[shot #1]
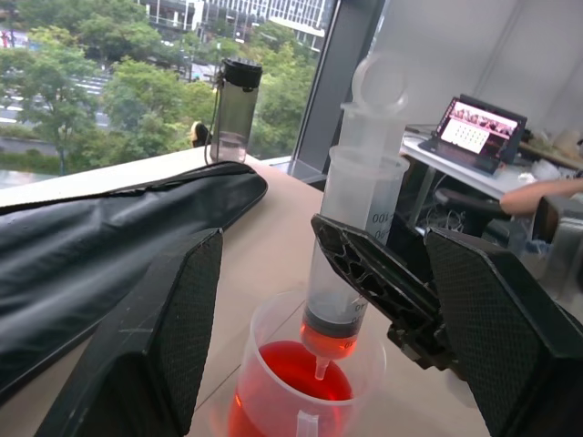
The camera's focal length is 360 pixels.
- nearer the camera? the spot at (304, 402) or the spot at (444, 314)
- The nearer one is the spot at (444, 314).
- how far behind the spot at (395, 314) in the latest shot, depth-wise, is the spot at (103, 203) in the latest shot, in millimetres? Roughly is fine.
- Close to 239 mm.
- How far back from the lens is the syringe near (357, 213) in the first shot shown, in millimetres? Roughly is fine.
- That's 169 mm.
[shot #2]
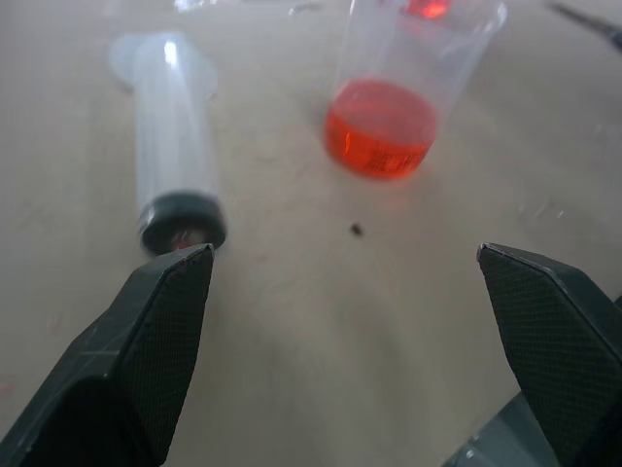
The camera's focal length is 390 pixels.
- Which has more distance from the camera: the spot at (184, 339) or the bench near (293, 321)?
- My answer is the bench near (293, 321).
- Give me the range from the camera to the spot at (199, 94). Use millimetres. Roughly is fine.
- Somewhere near 197 mm.
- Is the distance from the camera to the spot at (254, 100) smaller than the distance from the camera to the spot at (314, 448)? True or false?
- False
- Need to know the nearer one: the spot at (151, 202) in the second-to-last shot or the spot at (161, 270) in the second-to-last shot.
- Closer: the spot at (161, 270) in the second-to-last shot
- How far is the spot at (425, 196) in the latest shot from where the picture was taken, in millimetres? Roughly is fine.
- 196 mm or so.
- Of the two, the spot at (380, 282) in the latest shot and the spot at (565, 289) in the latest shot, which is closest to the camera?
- The spot at (565, 289) in the latest shot is the nearer one.
